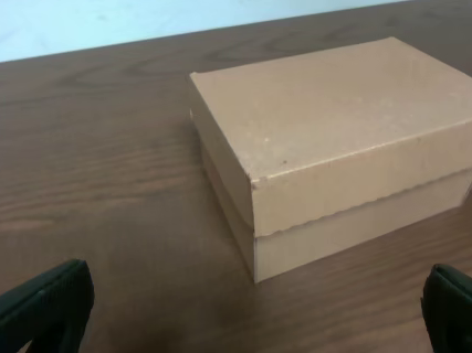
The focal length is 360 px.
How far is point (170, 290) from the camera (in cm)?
25.2
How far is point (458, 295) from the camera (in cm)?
7.9
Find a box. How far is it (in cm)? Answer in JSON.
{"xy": [353, 131], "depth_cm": 22.1}
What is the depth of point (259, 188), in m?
0.191
